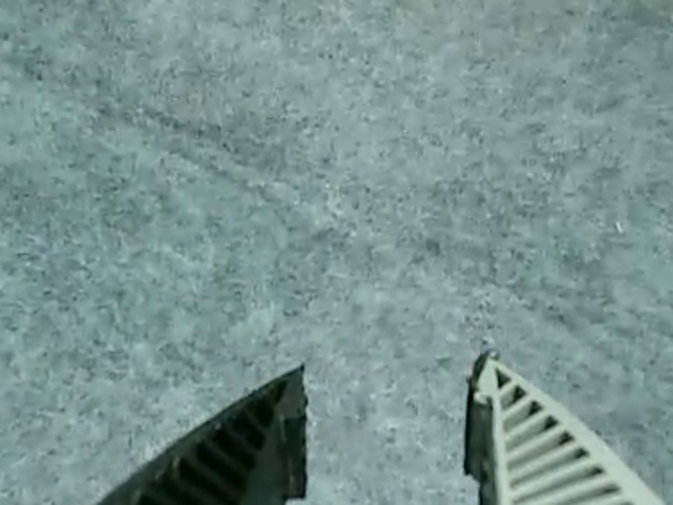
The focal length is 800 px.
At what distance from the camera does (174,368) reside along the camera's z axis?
0.180 m

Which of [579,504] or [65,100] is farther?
[65,100]

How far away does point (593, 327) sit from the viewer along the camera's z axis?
0.185 m

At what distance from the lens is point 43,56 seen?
19.8 centimetres

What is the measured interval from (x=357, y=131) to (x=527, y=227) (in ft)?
0.153

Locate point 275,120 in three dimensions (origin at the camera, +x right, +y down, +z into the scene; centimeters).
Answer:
(-1.5, -3.2, 19.5)

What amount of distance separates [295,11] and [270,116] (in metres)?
0.029

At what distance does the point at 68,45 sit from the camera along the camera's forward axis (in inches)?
7.83

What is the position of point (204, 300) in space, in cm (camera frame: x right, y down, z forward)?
(-3.0, 1.1, 18.4)

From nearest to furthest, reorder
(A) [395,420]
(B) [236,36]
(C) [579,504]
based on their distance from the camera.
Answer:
(C) [579,504]
(A) [395,420]
(B) [236,36]

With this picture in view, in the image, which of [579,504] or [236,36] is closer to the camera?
[579,504]

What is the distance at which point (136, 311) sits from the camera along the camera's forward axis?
0.183 m

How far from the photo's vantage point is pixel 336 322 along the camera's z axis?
0.183 metres

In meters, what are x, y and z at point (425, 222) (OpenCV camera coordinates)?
(0.021, -0.007, 0.190)

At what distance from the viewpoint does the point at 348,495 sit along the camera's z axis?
173 mm

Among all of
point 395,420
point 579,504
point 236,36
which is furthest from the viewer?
point 236,36

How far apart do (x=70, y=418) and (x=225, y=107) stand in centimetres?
8.0

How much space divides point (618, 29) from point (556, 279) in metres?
0.067

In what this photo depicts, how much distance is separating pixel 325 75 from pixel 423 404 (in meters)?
0.083

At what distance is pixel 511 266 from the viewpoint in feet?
0.616

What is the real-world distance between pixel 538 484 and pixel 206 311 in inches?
3.98

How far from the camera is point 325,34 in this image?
201 mm
